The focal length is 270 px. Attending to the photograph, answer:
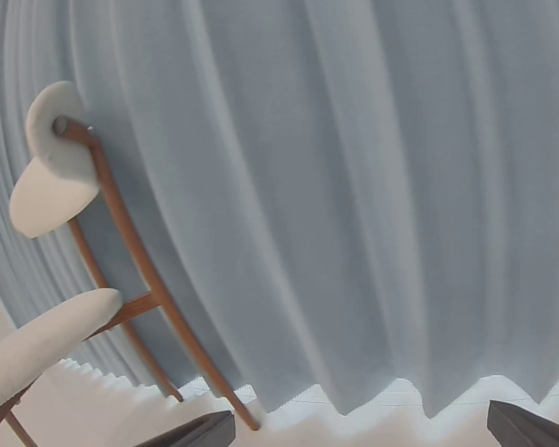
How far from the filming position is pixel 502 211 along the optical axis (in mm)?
307

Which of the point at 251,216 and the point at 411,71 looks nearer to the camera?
the point at 411,71

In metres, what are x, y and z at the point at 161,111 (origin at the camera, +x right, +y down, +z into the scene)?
(-0.204, -0.188, 0.466)

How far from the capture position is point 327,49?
356 millimetres

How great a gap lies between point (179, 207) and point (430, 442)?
24.32 inches

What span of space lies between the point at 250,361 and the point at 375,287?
308 millimetres

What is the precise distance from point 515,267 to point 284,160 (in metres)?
0.38

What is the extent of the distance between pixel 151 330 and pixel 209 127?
1.875ft

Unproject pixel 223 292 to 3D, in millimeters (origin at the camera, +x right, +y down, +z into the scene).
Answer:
(-109, 125, 521)

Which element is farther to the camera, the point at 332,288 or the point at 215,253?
the point at 215,253

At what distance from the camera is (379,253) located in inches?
15.97

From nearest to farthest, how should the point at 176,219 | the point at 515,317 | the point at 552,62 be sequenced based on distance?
the point at 552,62 < the point at 515,317 < the point at 176,219

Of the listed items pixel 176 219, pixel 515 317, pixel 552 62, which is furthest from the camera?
pixel 176 219

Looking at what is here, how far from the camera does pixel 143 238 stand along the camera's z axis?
0.58m

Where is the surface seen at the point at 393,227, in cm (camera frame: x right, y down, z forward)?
(13.0, 0.2, 30.2)

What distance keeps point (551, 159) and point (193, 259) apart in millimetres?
557

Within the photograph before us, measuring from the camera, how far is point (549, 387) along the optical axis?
0.26 meters

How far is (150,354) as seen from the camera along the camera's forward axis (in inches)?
29.37

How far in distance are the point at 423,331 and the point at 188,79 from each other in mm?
552

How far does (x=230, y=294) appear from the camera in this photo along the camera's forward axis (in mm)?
524

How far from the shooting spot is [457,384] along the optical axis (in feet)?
1.24

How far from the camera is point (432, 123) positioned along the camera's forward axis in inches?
11.44

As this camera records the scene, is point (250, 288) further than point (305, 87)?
Yes
